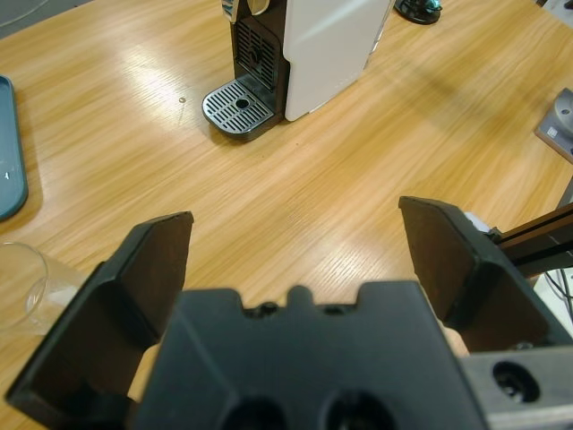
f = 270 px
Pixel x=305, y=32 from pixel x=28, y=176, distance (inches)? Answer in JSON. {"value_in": 14.5}
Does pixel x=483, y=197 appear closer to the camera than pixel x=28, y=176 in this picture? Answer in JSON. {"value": false}
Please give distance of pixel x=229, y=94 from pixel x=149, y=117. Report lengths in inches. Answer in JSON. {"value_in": 4.6}
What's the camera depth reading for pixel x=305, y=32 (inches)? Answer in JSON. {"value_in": 11.1}
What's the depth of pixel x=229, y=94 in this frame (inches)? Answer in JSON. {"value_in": 14.8}
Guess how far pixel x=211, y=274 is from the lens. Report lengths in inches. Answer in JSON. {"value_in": 12.1}
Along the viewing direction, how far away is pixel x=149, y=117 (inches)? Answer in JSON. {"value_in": 14.6}
